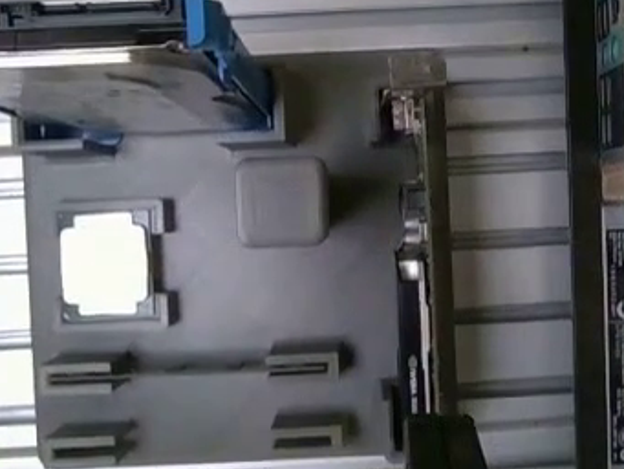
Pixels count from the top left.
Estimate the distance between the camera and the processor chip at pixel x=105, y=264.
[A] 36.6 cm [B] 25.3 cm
[A]
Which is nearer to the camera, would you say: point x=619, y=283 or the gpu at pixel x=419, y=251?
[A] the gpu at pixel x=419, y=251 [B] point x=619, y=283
[A]
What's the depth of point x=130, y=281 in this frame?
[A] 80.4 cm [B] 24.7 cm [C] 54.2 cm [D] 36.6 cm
[D]
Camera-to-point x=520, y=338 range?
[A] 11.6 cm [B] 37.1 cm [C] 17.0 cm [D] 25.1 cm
[B]
